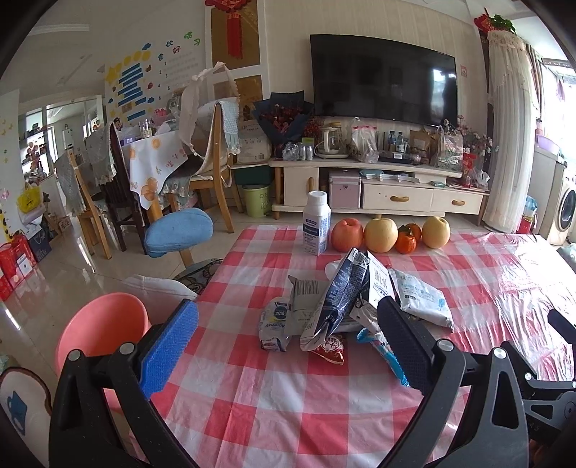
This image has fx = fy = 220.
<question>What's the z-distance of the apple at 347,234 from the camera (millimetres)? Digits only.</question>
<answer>463</answer>
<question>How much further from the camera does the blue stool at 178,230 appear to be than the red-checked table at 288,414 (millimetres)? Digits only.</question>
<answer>491</answer>
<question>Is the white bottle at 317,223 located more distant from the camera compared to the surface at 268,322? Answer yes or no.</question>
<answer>Yes.</answer>
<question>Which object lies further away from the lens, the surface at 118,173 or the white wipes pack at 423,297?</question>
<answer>surface at 118,173</answer>
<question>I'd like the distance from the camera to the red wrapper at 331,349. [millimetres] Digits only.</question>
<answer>253</answer>
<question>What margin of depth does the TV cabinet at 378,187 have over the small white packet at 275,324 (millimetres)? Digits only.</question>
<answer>1109</answer>
